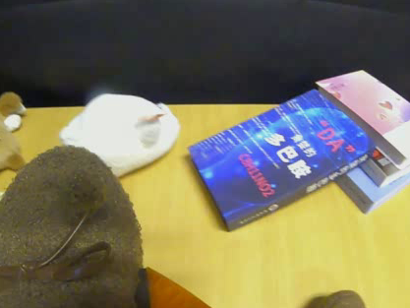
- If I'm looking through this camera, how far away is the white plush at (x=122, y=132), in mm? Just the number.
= 469
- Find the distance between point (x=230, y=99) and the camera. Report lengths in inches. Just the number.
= 30.8
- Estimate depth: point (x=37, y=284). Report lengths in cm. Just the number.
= 10.0
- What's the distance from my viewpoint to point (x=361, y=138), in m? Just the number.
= 0.475
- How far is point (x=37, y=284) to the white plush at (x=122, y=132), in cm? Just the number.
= 38.6
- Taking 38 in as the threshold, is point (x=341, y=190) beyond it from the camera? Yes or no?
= no
